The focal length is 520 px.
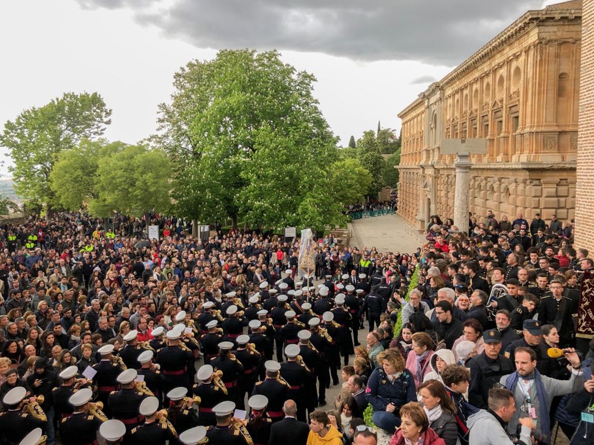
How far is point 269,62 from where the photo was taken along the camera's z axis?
3677 centimetres

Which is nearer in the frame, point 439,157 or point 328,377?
point 328,377

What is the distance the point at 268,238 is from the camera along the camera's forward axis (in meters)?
31.5

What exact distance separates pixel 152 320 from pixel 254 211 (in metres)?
20.1

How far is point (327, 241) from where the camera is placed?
29488 millimetres

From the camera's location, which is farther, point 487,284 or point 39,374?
point 487,284

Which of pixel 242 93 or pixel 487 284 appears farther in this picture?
pixel 242 93

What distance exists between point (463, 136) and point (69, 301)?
3021 centimetres

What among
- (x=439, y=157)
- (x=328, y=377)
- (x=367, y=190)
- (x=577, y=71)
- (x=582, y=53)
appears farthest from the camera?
(x=367, y=190)

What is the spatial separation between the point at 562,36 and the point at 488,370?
21.9 metres

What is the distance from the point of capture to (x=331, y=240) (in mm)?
29753

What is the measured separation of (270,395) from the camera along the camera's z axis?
300 inches

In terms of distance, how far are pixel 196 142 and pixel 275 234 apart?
1050 centimetres

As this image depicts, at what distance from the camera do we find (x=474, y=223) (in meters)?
25.2

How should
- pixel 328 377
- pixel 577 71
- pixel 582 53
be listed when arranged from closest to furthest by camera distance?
1. pixel 328 377
2. pixel 582 53
3. pixel 577 71

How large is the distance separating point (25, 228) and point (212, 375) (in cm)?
3492

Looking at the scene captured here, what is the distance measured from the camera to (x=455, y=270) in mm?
11069

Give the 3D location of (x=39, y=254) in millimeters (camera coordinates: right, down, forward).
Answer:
(-11359, 1430, 22978)

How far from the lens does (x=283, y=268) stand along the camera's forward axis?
84.6 feet

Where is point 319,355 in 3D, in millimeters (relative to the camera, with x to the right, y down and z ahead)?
(443, 2613, 10199)

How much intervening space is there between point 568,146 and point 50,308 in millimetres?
21639

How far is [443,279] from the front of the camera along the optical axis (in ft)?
32.9

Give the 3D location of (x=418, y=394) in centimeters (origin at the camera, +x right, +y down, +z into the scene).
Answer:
(128, 181, 548)
